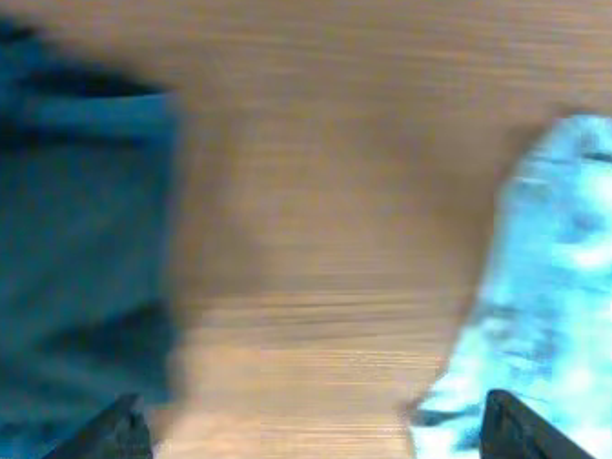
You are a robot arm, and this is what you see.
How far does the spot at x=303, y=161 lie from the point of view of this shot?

approximately 382 millimeters

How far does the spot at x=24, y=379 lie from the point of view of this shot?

approximately 309 millimeters

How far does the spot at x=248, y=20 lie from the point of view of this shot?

approximately 377 millimeters

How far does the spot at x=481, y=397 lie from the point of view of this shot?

approximately 390 millimeters

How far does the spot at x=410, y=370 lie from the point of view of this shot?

approximately 391 millimeters

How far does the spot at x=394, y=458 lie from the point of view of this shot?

approximately 393 millimeters

